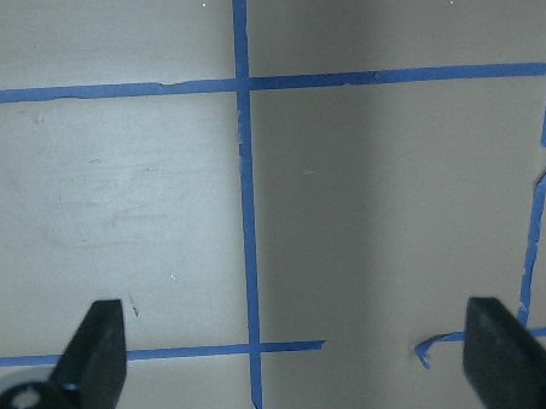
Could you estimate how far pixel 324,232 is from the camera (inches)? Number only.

18.7

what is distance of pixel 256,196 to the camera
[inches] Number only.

18.1

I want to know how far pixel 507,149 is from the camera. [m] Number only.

0.457

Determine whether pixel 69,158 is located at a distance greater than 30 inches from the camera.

no

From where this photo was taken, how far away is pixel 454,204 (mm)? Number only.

473

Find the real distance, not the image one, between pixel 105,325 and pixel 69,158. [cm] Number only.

33.9

